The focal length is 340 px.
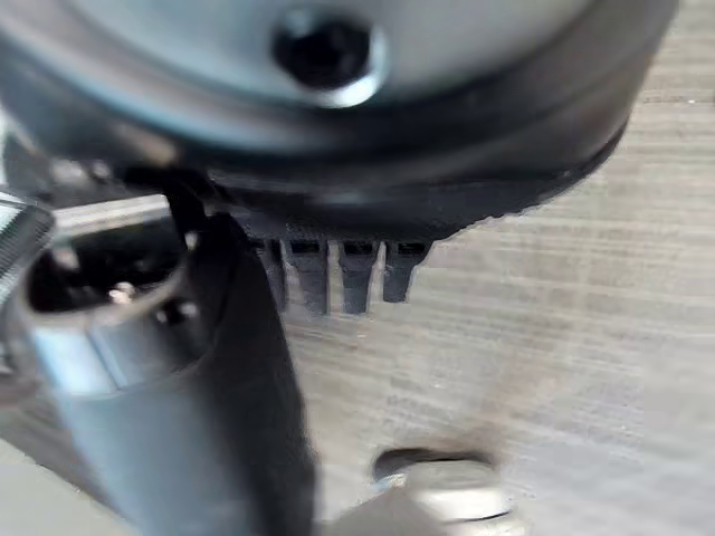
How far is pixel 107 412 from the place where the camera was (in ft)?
0.119

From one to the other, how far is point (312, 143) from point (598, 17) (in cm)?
4.5

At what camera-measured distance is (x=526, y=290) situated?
1.517 ft

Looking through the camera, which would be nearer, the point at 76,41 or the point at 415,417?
the point at 76,41

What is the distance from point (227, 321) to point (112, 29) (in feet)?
0.109

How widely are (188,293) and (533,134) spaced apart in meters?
0.056

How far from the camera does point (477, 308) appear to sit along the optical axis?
493 mm

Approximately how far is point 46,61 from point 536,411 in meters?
0.623

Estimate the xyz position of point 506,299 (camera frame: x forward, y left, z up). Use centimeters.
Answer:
(47.6, -21.2, -2.7)

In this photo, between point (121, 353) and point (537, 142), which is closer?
point (121, 353)

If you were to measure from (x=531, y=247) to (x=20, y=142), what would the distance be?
1.579ft

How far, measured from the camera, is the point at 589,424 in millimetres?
505

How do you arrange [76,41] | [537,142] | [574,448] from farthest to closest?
[574,448] → [537,142] → [76,41]

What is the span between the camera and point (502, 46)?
4.5cm

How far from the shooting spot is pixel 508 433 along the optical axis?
0.552 metres

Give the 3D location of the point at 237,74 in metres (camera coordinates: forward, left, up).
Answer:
(0.041, 0.014, 0.025)

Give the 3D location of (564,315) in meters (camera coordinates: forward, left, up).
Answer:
(0.461, -0.284, -0.048)

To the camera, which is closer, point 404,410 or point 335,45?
point 335,45

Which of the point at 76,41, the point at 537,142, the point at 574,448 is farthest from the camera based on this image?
the point at 574,448

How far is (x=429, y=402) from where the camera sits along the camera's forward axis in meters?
0.582

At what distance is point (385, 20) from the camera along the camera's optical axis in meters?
0.040

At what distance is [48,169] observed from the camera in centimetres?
3.8
